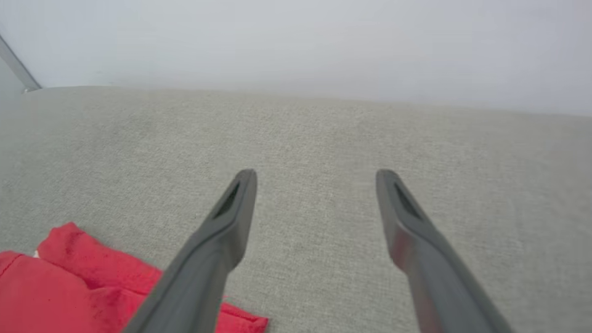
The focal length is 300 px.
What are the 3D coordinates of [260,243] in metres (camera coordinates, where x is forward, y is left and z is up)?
(0.254, 0.029, -0.064)

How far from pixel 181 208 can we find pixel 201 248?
0.763 ft

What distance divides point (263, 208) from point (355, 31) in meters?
0.380

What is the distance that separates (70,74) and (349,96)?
78.0 centimetres

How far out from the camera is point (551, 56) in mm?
435

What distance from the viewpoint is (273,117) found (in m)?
0.395

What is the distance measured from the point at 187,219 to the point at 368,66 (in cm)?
42.2

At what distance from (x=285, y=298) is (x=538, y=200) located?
230mm

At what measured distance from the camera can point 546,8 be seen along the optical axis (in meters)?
0.395

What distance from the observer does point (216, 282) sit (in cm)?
7.5

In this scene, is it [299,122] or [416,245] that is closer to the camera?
[416,245]

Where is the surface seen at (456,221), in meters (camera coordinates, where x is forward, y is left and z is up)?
(0.243, -0.134, -0.046)

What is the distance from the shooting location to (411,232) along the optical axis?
0.077m

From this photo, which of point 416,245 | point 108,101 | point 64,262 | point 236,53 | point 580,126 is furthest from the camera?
point 236,53

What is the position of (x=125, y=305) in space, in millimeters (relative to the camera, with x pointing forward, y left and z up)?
(220, 122, -100)

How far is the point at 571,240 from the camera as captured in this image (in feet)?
0.715

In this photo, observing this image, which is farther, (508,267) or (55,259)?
(55,259)

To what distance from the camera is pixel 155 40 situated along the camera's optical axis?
0.660 meters

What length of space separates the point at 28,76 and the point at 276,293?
1091mm

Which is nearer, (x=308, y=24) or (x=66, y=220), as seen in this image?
(x=66, y=220)

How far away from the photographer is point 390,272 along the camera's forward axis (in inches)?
8.68

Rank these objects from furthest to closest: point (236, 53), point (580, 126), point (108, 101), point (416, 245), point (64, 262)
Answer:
point (236, 53), point (108, 101), point (580, 126), point (64, 262), point (416, 245)

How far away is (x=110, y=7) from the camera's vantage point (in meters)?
0.638
